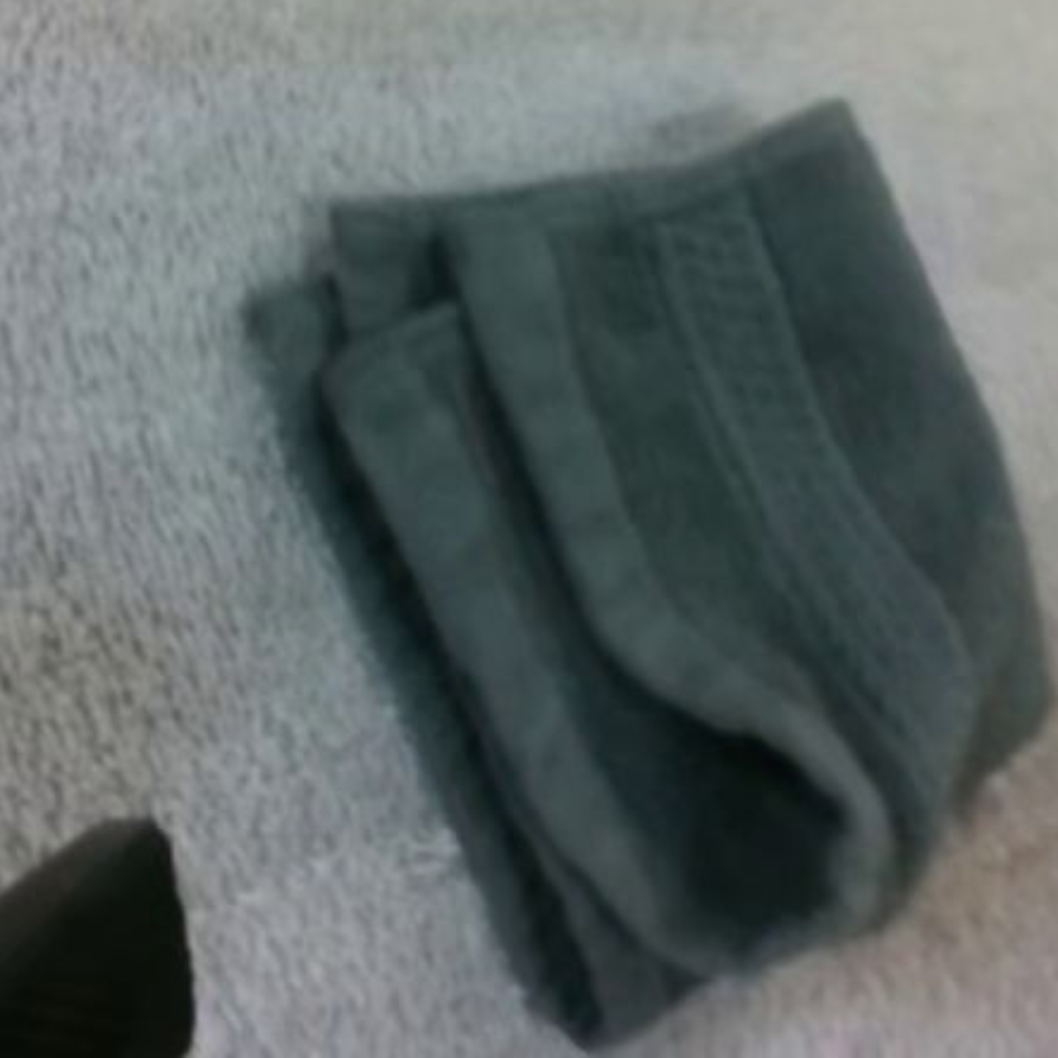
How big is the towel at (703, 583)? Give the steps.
Physical size ≈ 15.3 cm
Edge pixels: (533, 188), (855, 933)
Apparent size = sqrt((855 - 533)^2 + (933 - 188)^2) = 812 px
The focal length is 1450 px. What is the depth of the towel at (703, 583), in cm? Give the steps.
Depth = focal length * physical size / apparent size = 1450 * 15.3 / 812 = 27.3 cm
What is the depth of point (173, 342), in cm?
21.7
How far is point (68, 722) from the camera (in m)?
0.20
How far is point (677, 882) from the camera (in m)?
0.25
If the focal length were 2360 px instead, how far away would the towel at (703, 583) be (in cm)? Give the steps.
Depth = focal length * physical size / apparent size = 2360 * 15.3 / 812 = 44.5 cm
